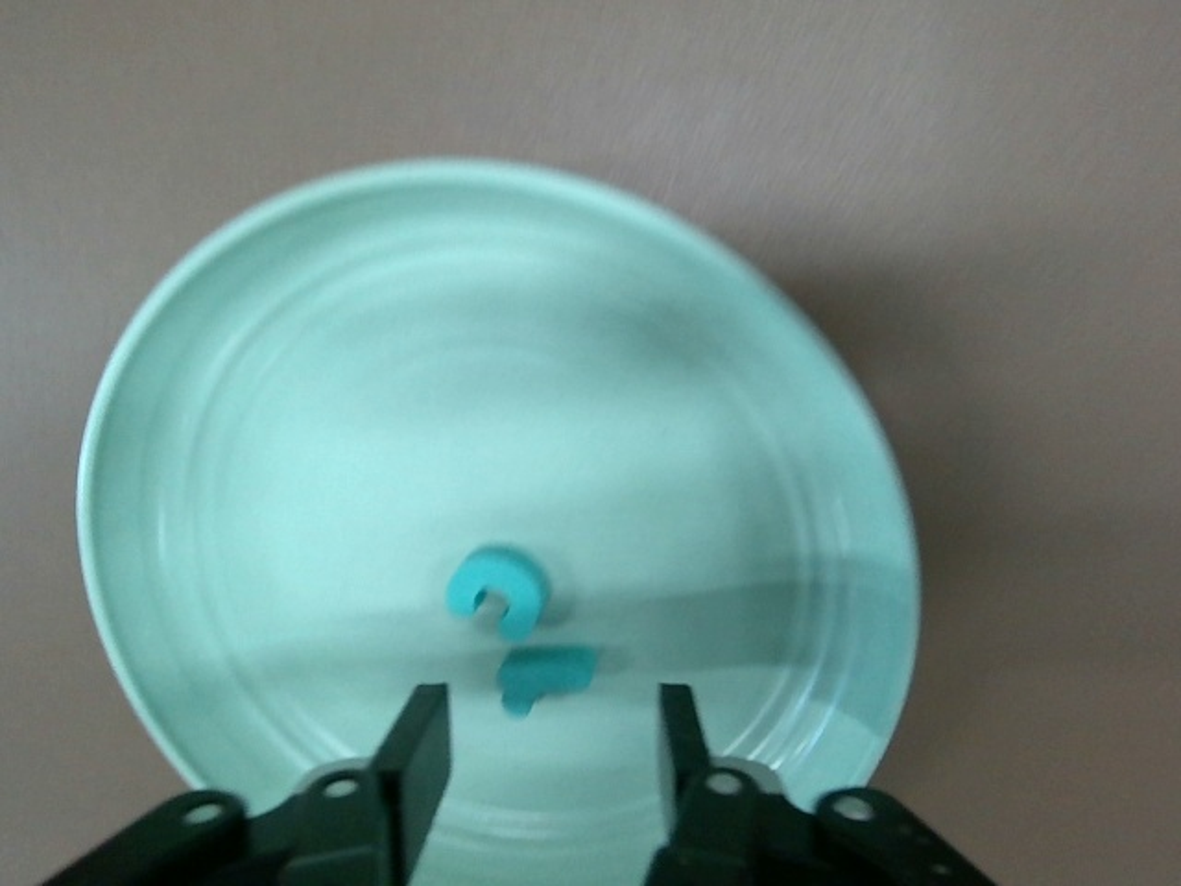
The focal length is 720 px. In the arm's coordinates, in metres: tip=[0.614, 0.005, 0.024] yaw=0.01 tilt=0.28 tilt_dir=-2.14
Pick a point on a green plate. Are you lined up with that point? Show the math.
Green plate: at (416, 364)
Where the gripper would land: (569, 665)
Error right in the image ≈ -0.036 m
Error up in the image ≈ 0.077 m
Image right, in the arm's axes = (cos(yaw), sin(yaw)) = (cos(0.01), sin(0.01)) = (1.000, 0.010)
Image up, in the arm's axes = (-sin(yaw), cos(yaw)) = (-0.010, 1.000)
Move = error right × image right + error up × image up = -0.036 × (1.000, 0.010) + 0.077 × (-0.010, 1.000) = (-0.037, 0.077) m
Target = tip + move = (0.614, 0.005) + (-0.037, 0.077) = (0.577, 0.082) m
Distance to move = √((-0.037)² + 0.077²) = 0.085 m
Lined up (within 0.02 m)? 0.085 ≥ 0.02, so no
